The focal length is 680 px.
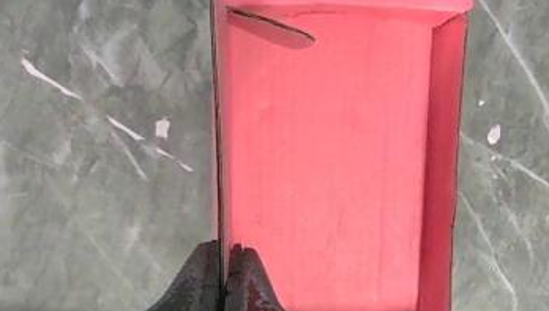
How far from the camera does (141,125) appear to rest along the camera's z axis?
28.5cm

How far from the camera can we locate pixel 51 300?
0.962 ft

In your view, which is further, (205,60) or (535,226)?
(535,226)

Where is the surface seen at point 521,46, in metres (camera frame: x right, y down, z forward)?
(0.105, -0.046, 0.293)

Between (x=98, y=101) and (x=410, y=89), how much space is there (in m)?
0.127

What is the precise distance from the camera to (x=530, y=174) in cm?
30.2

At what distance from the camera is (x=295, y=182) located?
24.9 centimetres

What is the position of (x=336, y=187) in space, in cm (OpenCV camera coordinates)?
(2.3, 1.2, 24.9)

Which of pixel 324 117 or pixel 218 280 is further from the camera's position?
pixel 324 117

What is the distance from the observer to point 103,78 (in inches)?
11.06

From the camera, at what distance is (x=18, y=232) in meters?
0.287

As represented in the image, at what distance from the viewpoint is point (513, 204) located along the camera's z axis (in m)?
0.304

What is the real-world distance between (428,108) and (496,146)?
69 mm

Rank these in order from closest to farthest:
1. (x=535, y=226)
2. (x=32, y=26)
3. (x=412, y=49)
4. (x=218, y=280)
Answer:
(x=218, y=280), (x=412, y=49), (x=32, y=26), (x=535, y=226)

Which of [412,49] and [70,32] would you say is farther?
[70,32]

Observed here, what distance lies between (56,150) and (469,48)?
0.589ft

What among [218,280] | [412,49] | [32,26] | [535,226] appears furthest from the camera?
[535,226]

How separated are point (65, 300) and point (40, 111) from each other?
8.3 cm

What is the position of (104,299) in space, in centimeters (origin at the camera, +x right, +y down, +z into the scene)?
(-7.4, 6.3, 29.5)

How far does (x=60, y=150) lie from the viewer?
28.4 centimetres

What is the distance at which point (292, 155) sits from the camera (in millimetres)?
247

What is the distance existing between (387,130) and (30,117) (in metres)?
0.146
